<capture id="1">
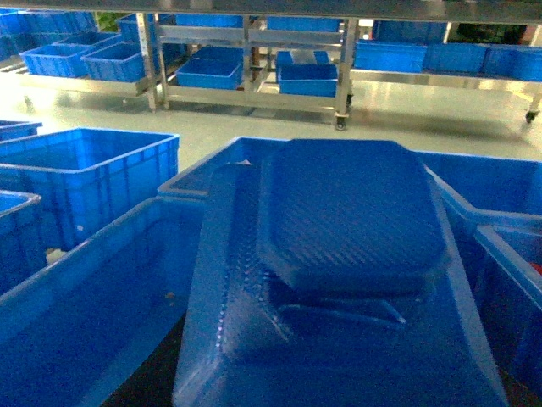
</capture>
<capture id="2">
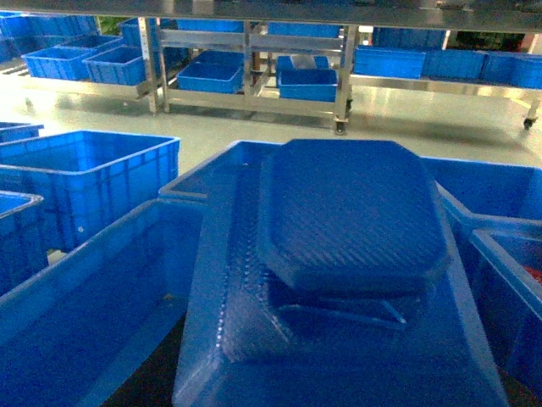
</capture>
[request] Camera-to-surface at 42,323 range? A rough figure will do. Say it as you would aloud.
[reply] Two hundred eighty-nine millimetres.
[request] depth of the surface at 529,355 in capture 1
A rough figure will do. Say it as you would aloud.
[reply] Three hundred twenty-six millimetres.
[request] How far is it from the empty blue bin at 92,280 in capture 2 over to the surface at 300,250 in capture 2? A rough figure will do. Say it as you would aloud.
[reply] Three hundred forty-nine millimetres.
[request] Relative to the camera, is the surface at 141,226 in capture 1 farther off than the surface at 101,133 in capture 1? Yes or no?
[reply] No.
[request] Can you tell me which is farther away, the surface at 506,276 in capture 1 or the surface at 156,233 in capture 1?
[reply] The surface at 156,233 in capture 1.
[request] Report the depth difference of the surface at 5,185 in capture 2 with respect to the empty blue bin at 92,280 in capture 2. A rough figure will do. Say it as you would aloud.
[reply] Two hundred fifty-three millimetres.
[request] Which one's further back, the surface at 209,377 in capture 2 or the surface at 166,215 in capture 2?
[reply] The surface at 166,215 in capture 2.
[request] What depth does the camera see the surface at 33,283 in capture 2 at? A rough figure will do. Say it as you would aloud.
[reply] Two hundred seventy-nine millimetres.
